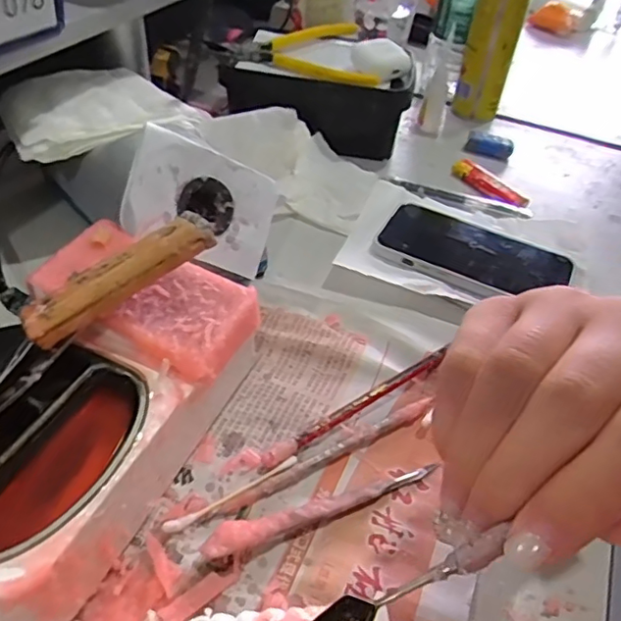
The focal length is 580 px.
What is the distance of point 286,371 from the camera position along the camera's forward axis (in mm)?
375

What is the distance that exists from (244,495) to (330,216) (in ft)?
0.885

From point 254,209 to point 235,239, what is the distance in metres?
0.026

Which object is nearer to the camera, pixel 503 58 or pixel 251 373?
pixel 251 373

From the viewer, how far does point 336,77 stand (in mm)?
542

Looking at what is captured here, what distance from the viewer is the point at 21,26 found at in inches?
13.99

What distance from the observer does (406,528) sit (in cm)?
30.1

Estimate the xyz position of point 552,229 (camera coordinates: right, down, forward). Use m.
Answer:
(0.218, -0.073, 0.518)

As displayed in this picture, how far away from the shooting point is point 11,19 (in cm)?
34.8

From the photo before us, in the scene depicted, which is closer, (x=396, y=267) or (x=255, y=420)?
(x=255, y=420)

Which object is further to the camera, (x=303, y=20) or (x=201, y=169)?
(x=303, y=20)

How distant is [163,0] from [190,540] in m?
0.466

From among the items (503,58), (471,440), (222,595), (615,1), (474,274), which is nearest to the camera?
(471,440)

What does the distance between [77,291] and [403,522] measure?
0.203 m

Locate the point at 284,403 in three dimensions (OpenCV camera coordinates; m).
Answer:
(-0.016, 0.057, 0.354)

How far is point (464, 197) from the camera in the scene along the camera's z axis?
21.25 inches

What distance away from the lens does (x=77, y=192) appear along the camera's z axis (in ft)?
1.483

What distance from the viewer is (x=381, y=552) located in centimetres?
29.1

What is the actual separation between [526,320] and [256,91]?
46.4 centimetres

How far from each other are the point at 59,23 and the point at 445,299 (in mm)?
322

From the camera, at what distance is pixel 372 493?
1.012ft

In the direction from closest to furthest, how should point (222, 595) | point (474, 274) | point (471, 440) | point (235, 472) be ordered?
point (471, 440) → point (222, 595) → point (235, 472) → point (474, 274)

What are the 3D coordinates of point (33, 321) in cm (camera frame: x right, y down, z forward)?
(-13.0, 0.5, 27.4)
